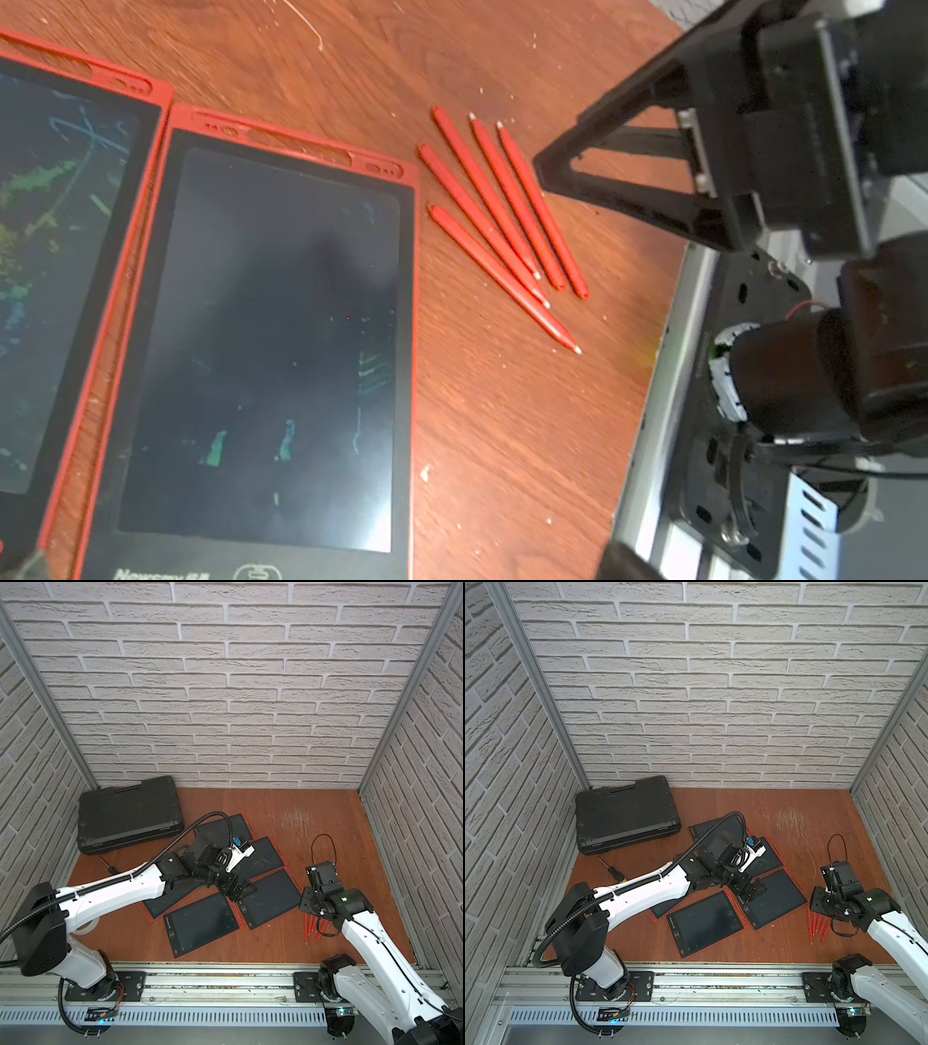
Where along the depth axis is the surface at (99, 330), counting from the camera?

It's about 0.213 meters away.

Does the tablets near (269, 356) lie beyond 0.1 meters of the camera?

yep

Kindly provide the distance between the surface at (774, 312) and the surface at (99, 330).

About 0.407 meters.

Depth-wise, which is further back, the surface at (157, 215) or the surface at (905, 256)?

The surface at (905, 256) is farther.

